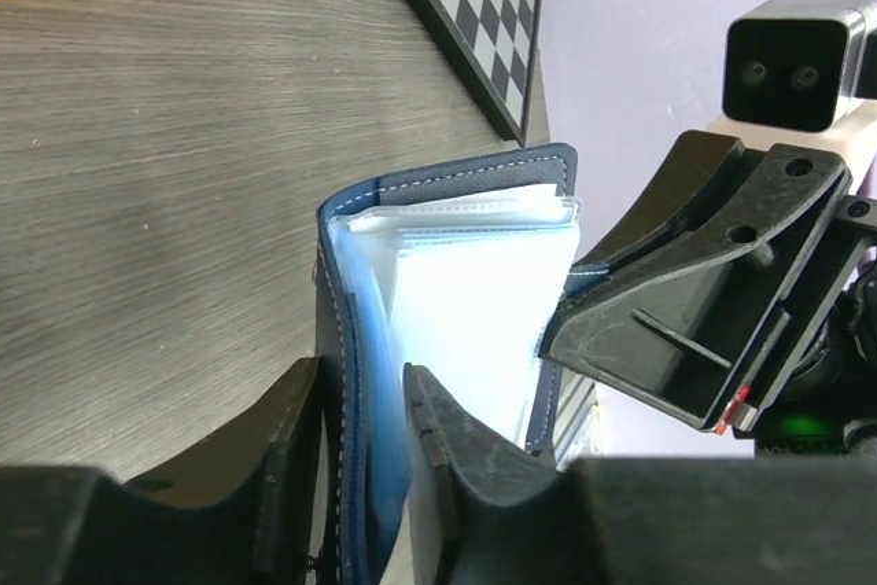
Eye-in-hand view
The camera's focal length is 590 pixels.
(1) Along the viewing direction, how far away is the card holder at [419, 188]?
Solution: 14.2 cm
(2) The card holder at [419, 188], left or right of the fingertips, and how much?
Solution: right by 1.5 cm
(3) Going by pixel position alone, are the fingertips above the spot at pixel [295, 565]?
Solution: yes
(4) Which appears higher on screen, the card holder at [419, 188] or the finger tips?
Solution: the card holder at [419, 188]
